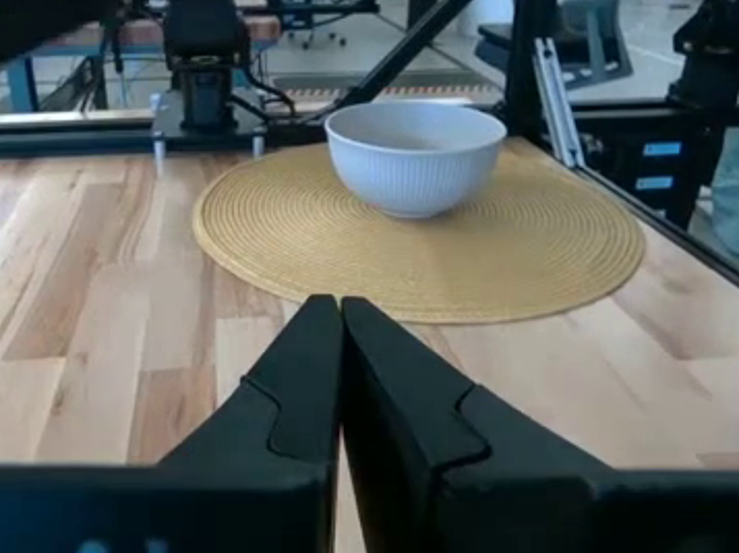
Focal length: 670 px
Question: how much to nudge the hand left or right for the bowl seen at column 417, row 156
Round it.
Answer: right by 9 centimetres

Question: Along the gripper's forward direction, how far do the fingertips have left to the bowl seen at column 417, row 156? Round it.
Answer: ~40 centimetres

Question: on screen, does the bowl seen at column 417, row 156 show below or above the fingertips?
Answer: above

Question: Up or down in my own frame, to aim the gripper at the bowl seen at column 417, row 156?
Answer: down

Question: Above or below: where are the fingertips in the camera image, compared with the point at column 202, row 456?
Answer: above

